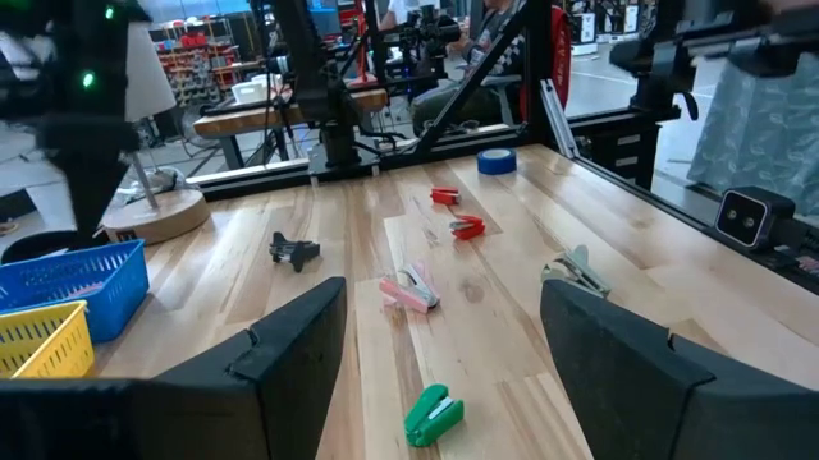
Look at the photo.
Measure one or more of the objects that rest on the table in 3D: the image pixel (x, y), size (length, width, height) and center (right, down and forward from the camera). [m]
- green stapler: [435, 413]; [0.038, 0.026, 0.017]; [0.013, 0.122, 0.266] m

